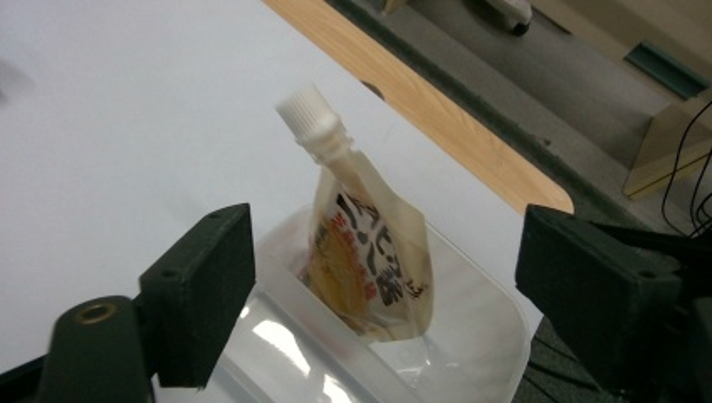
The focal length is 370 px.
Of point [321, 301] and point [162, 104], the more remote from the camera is point [162, 104].
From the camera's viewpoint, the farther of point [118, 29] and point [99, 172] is point [118, 29].
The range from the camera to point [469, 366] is 23.5 cm.
